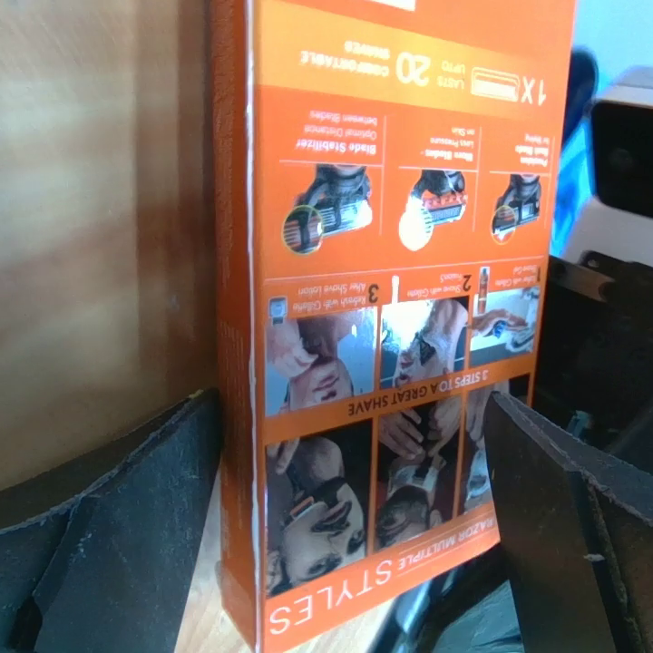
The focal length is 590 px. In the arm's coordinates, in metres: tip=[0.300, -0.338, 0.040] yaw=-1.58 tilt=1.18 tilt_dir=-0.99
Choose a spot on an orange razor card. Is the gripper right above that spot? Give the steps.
Orange razor card: at (377, 314)
Going straight down, the gripper lands at: (240, 380)
Error right in the image ≈ 0.000 m
Error up in the image ≈ 0.026 m
Image right, in the arm's axes = (cos(yaw), sin(yaw)) = (cos(-1.58), sin(-1.58)) = (-0.009, -1.000)
Image up, in the arm's axes = (-sin(yaw), cos(yaw)) = (1.000, -0.009)
Move = error right × image right + error up × image up = 0.000 × (-0.009, -1.000) + 0.026 × (1.000, -0.009) = (0.026, 0.000) m
New position = tip + move = (0.300, -0.338) + (0.026, 0.000) = (0.326, -0.338) m
Distance to move = √(0.026² + 0.000²) = 0.026 m
Lined up (within 0.02 m)? 0.026 ≥ 0.02, so no
